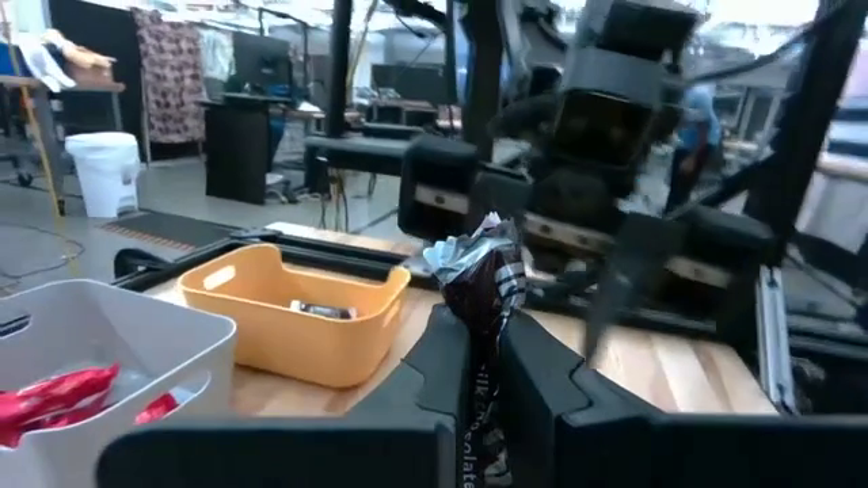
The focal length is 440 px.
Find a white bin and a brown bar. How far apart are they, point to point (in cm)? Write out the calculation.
White bin: pixel (101, 172), depth: about 334.3 cm
Brown bar: pixel (478, 283), depth: about 9.6 cm
Gap in the image plane: about 266.5 cm
Depth gap = 334.3 - 9.6 = 324.7 cm
Total distance = sqrt(gap in the image plane^2 + depth gap^2) = sqrt(266.5^2 + 324.7^2) = 420.1 cm
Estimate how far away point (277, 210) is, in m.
4.08
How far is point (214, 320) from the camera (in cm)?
34.9
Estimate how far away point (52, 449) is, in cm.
22.9
